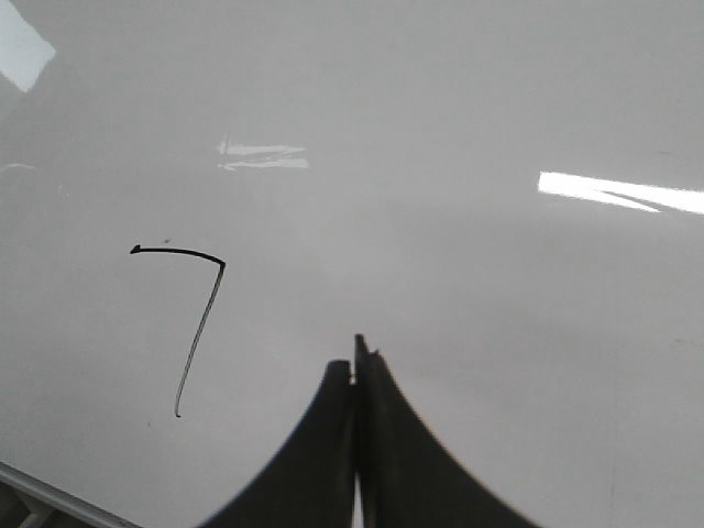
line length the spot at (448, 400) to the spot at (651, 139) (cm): 19.8
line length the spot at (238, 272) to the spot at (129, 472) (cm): 20.8
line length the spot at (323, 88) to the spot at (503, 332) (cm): 20.5
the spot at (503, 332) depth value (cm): 34.0
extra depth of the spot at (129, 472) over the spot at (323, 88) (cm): 8.7
